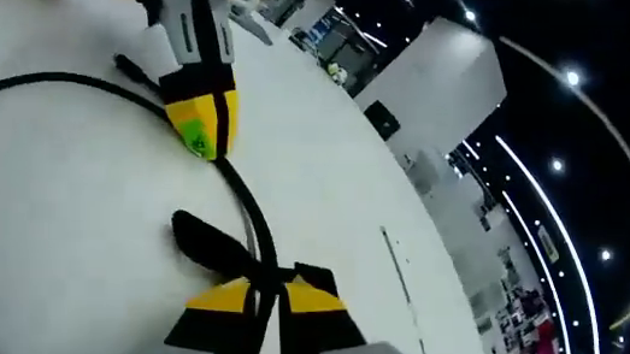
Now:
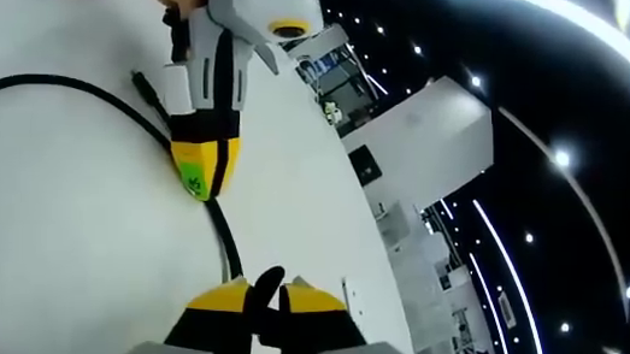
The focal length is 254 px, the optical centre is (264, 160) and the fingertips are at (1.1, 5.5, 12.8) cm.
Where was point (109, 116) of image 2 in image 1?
[98, 99]
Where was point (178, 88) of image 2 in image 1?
[160, 47]
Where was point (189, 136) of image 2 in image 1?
[181, 95]
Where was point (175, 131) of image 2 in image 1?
[166, 97]
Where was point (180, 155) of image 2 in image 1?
[177, 120]
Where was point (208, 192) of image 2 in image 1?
[215, 150]
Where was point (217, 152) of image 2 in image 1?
[215, 107]
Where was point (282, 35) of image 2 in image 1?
out of view
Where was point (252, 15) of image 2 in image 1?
out of view
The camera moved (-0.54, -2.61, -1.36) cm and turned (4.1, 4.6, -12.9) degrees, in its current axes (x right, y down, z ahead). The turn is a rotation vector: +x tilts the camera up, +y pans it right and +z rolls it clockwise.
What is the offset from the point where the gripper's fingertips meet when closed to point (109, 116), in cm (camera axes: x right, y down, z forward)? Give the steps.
In image 1: (98, 99)
Lens distortion: too large to triangulate
Depth ≈ 14.7 cm
Right of the camera ≈ -10.5 cm
Down from the camera ≈ -3.0 cm
From the fingertips = (right, down, depth) − fingertips = (-10.5, -3.0, 14.7) − (1.1, 5.5, 12.8) = (-11.6, -8.5, 1.9) cm
If I closed now, would that point be between the fingertips? no
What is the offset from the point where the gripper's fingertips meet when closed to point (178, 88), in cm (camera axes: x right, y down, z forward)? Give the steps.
In image 1: (160, 47)
Lens distortion: too large to triangulate
Depth ≈ 15.0 cm
Right of the camera ≈ -5.4 cm
Down from the camera ≈ -4.6 cm
From the fingertips = (right, down, depth) − fingertips = (-5.4, -4.6, 15.0) − (1.1, 5.5, 12.8) = (-6.5, -10.1, 2.2) cm
If I closed now, would that point be between the fingertips? no
